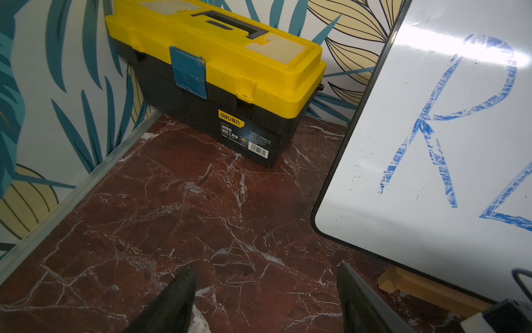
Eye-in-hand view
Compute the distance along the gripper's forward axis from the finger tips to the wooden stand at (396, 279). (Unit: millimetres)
90
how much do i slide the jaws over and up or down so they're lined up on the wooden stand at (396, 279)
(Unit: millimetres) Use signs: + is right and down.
(168, 142)
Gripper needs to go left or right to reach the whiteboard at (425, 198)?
right
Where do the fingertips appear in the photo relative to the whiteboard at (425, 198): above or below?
below
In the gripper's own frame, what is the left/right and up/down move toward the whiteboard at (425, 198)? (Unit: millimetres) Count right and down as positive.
(179, 36)
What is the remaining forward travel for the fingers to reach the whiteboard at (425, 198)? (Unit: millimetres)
108
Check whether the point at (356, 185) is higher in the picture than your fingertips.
yes
